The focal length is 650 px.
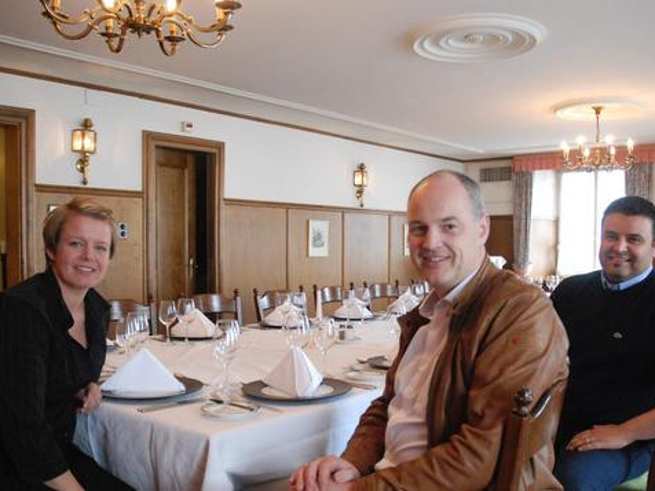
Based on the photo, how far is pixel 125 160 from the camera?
6772mm

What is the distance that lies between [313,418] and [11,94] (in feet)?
16.4

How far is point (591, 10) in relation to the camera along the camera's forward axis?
4.39 meters

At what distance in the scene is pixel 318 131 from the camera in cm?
888

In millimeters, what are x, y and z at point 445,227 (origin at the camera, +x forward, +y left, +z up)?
(1753, -317, 48)

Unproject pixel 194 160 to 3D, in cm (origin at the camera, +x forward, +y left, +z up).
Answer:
(829, 167, 107)

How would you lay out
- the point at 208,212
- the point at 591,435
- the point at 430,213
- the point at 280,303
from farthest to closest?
1. the point at 208,212
2. the point at 280,303
3. the point at 591,435
4. the point at 430,213

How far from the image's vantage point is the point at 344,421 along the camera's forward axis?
7.73ft

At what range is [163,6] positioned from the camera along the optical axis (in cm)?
344

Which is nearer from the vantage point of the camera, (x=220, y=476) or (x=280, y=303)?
(x=220, y=476)

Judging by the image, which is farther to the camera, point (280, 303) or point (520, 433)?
point (280, 303)

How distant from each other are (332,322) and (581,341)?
1.03 m

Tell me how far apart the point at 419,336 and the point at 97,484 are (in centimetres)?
117

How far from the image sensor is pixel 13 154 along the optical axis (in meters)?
6.06

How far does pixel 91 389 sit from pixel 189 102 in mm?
5427

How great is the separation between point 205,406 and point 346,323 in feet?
6.28

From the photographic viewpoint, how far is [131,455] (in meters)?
2.20

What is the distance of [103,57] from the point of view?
5637mm

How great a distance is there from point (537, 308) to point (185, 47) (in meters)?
4.47

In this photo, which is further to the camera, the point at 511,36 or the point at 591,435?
the point at 511,36

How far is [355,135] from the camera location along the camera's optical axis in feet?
30.5

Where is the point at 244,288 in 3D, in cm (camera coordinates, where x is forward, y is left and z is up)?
(802, 101, -52)

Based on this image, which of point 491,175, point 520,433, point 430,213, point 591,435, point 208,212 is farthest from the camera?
point 491,175
